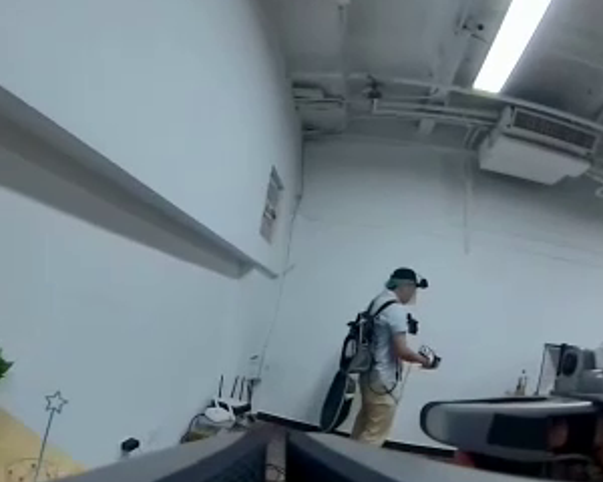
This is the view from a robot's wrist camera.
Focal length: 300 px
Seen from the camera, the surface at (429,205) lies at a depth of 3.07 m.
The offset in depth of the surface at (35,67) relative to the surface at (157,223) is -0.80 m.
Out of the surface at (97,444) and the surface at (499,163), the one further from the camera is the surface at (499,163).
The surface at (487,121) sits 2.60 m from the camera.
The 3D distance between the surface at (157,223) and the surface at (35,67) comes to 0.87 m.
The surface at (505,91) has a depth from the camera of 2.33 m.
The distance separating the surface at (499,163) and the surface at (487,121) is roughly 0.44 m.
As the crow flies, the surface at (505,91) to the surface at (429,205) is 1.30 m.
